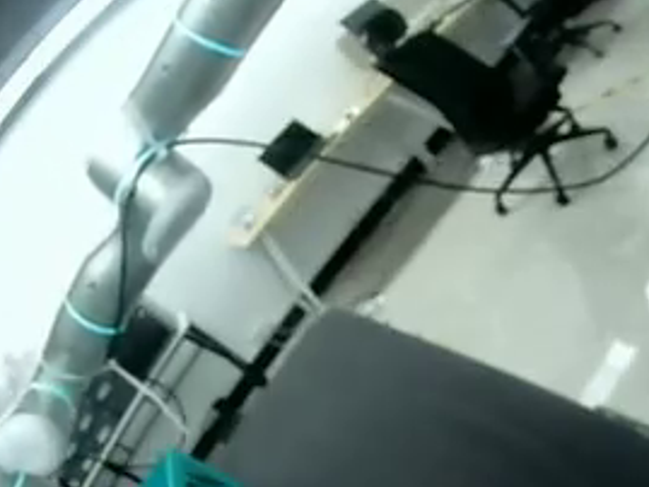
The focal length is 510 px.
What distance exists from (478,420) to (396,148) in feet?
10.75

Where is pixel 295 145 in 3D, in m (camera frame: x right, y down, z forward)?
(-0.181, -0.592, 3.041)

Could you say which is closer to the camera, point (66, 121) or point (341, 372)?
point (341, 372)

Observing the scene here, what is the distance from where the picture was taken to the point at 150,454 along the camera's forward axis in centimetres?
313.7

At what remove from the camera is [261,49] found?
10.712 feet

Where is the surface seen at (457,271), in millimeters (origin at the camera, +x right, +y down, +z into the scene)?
(624, 123, 2360)

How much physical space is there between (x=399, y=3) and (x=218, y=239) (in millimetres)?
2162

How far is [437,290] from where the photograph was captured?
236.9cm

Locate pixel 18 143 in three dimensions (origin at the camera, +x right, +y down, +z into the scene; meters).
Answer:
(-1.970, -0.759, 2.842)

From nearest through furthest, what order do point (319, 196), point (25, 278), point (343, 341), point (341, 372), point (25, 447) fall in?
1. point (25, 447)
2. point (341, 372)
3. point (343, 341)
4. point (25, 278)
5. point (319, 196)

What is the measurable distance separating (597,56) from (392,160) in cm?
160.7

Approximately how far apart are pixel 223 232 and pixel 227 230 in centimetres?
3.4

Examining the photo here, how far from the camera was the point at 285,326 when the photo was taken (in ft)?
11.02

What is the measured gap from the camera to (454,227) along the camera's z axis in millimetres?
2667

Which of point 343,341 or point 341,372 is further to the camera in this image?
point 343,341

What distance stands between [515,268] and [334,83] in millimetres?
1999

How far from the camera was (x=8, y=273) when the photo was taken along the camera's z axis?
283.8 cm

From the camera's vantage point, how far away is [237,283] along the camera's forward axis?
3271 mm

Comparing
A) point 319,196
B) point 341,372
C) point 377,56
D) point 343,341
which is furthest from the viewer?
point 319,196

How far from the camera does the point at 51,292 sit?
292.1 cm

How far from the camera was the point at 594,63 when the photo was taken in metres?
2.78

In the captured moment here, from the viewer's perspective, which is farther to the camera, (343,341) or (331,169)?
(331,169)

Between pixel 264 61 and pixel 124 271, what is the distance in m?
2.92
